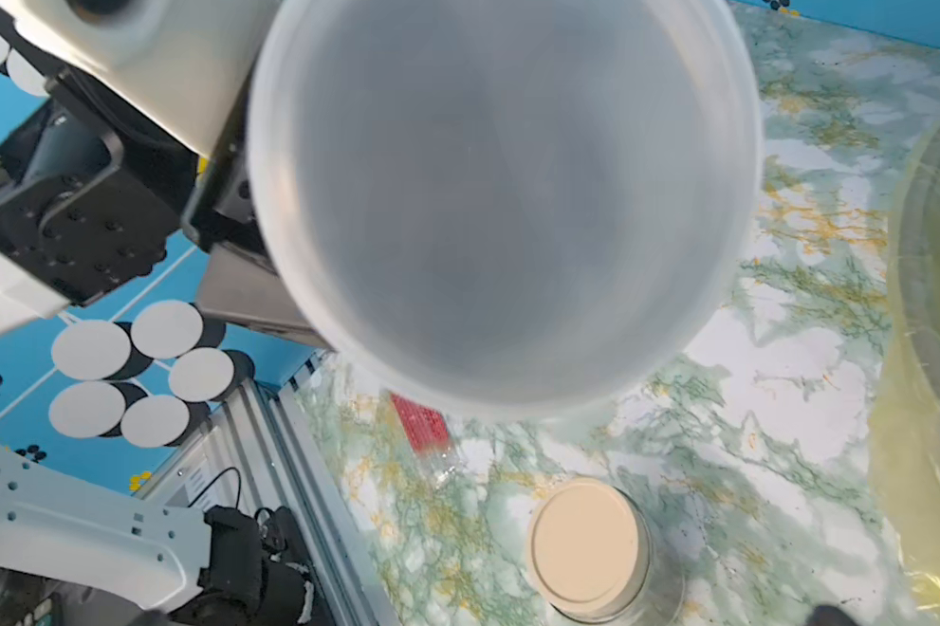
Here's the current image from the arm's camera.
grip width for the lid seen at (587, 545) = 77 millimeters
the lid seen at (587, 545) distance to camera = 404 millimeters
